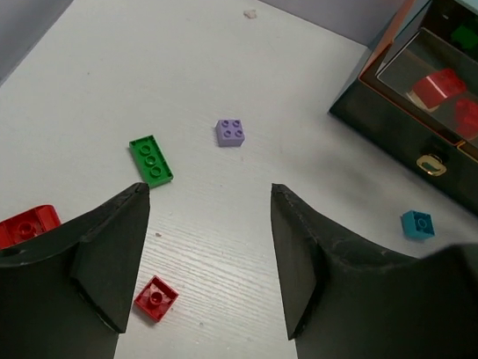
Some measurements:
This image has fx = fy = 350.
[request] Would lifting the green brick at pixel (154, 170) straight up in the picture leave it on the right side of the image?
[reply] No
[request] Would a block dropped immediately to the image-right of the red lego at pixel (32, 223) crowd the space between the red lego at pixel (32, 223) and the lavender cube at pixel (230, 135)?
[reply] Yes
[request] Looking from the camera, should the label 'the green brick at pixel (154, 170) is on the right of the lavender cube at pixel (230, 135)' be rejected?
[reply] Yes
[request] Suppose the image is rotated 180 degrees. Which of the red lego at pixel (32, 223) or the lavender cube at pixel (230, 135) would end up nearer the bottom edge?
[reply] The lavender cube
